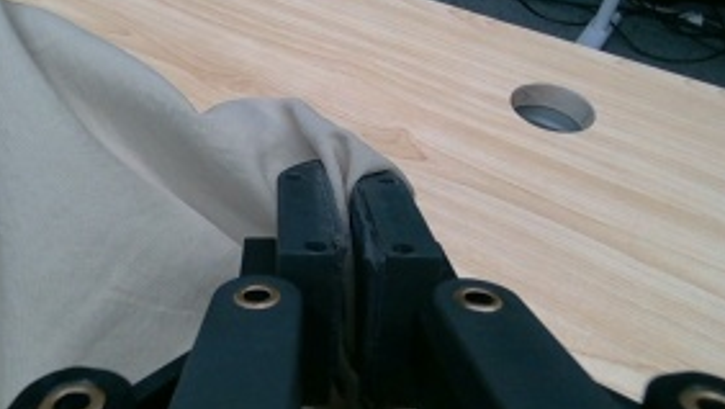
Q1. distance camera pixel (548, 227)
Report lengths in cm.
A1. 28.8

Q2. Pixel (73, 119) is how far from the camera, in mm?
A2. 139

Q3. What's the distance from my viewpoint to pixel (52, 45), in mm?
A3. 154

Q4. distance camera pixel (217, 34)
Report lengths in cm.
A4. 38.7

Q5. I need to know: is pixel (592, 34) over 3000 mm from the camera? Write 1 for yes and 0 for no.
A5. 0

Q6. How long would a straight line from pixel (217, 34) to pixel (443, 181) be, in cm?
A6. 20.0

